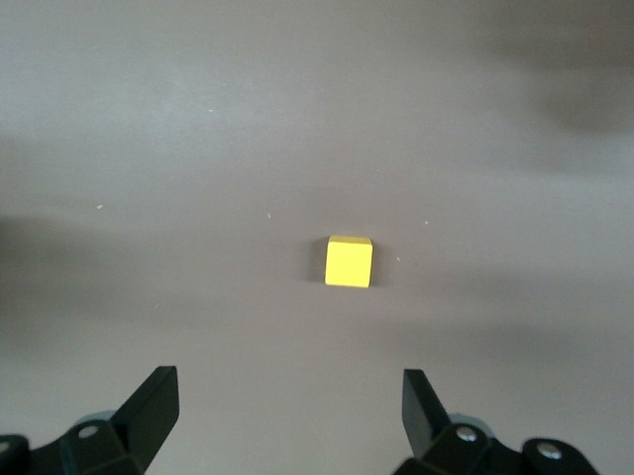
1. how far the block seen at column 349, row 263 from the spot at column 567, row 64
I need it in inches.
That's roughly 12.8 inches.
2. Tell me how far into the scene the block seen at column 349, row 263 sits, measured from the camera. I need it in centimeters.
Close to 41.9 centimeters.
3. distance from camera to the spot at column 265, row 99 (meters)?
Looks like 0.449 meters.
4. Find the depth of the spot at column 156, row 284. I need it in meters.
About 0.499 meters from the camera.
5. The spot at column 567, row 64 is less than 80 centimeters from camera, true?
Yes.
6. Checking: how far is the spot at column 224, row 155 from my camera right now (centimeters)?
Estimated at 46.4 centimeters.
